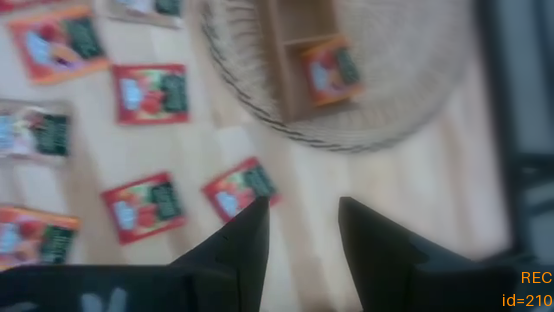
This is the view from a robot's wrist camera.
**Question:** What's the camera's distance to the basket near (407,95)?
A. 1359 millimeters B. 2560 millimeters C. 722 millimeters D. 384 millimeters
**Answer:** D

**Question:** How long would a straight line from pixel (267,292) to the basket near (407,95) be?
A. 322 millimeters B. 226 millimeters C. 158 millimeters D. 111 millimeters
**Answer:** A

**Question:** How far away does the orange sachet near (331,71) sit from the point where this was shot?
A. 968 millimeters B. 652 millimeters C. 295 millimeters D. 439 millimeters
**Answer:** C

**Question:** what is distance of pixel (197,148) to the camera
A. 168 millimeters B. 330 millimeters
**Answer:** B

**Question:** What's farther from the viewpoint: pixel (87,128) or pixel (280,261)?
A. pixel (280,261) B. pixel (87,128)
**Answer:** A

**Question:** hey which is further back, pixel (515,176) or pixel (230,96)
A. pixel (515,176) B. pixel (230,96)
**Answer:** A

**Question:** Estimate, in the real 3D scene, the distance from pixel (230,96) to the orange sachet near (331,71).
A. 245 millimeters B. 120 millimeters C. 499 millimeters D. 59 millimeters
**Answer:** B

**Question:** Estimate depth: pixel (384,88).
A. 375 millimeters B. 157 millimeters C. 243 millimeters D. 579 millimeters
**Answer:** A

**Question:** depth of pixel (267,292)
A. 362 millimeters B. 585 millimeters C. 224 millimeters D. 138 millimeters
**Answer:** A

